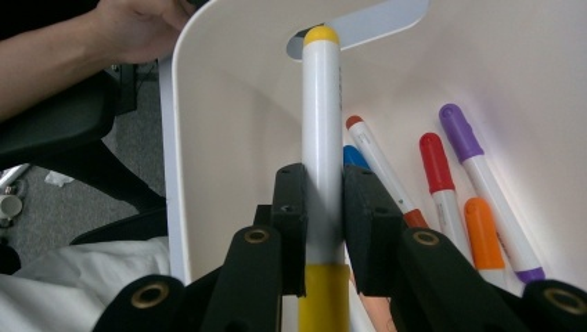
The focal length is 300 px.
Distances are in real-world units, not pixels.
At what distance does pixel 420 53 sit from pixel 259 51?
4.26 inches

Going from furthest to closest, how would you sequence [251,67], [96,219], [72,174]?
[96,219] > [72,174] > [251,67]

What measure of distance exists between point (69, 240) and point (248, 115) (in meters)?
1.195

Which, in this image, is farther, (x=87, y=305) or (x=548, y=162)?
(x=87, y=305)

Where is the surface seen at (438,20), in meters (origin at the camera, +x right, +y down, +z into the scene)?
(0.086, -0.087, 0.178)

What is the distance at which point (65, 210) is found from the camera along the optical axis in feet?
3.627

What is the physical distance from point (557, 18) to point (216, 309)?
0.193 meters

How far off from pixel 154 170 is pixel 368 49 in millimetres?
1072

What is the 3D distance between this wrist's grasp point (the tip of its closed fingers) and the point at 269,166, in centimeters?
10.4

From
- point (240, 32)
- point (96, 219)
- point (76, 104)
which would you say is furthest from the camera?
point (96, 219)

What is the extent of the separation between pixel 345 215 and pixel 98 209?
1231mm

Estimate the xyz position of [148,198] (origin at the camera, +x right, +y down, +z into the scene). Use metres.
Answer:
(-0.256, 0.058, 0.532)

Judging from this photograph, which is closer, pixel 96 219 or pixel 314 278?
pixel 314 278

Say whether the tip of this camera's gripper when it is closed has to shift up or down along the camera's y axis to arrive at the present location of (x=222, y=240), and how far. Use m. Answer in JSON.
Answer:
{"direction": "down", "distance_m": 0.024}

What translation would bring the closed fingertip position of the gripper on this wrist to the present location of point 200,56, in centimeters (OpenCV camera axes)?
(-5.4, -6.0, 3.2)

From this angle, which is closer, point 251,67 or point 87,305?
point 251,67

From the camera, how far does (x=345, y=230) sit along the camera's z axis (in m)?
0.092

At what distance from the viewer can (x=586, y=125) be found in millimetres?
151

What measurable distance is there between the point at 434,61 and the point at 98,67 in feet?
0.987

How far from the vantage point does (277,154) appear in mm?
229

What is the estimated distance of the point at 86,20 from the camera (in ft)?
0.850

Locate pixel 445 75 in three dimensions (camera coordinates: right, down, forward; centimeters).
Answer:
(11.0, -6.6, 21.7)

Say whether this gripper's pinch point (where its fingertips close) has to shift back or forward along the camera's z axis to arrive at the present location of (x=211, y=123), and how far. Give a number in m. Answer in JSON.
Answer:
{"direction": "forward", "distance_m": 0.033}

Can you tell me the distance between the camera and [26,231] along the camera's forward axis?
3.643 ft

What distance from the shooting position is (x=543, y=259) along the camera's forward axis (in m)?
0.194

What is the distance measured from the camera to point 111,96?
1.021 feet

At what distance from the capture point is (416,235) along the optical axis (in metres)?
0.068
